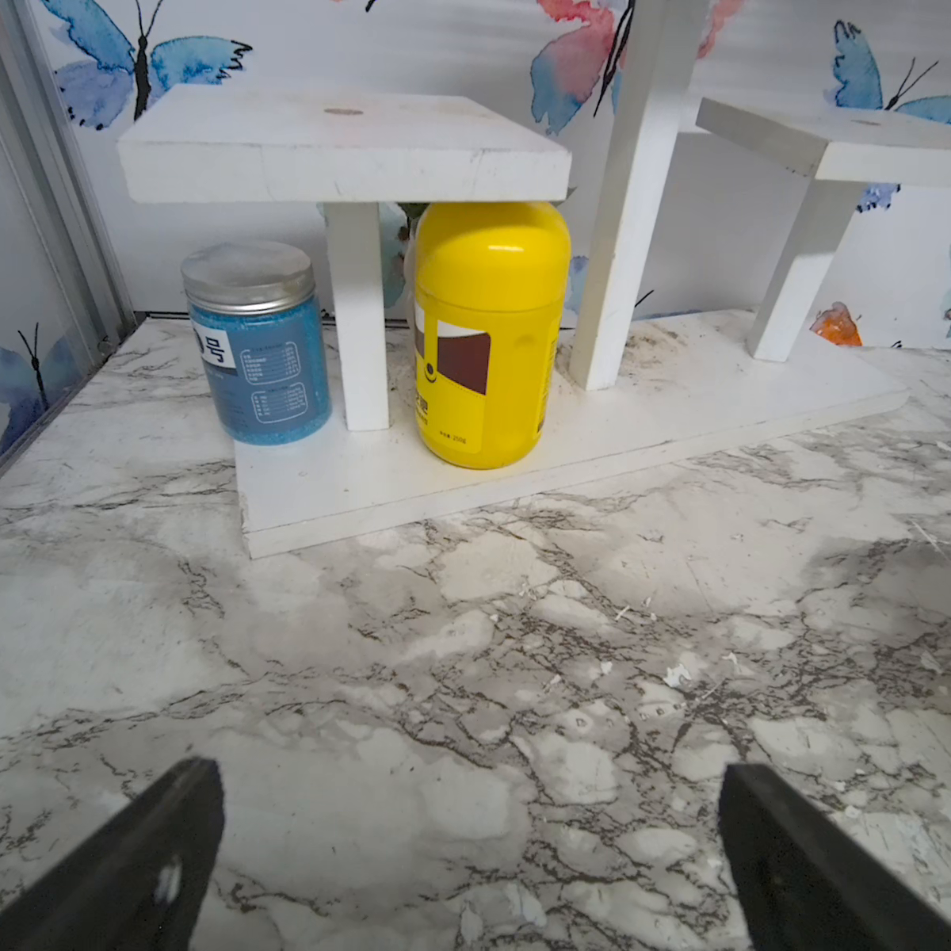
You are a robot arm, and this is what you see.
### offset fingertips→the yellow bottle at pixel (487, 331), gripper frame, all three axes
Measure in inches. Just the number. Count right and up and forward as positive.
(0.3, 1.5, 7.0)

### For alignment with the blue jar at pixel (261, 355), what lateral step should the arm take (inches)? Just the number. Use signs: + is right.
-4.0

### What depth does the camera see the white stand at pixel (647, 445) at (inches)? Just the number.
12.5

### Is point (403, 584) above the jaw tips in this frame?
yes

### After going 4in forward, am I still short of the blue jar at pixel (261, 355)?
yes

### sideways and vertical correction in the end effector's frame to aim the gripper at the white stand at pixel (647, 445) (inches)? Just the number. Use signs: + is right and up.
(4.2, -1.4)

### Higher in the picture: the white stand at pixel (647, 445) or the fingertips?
the white stand at pixel (647, 445)

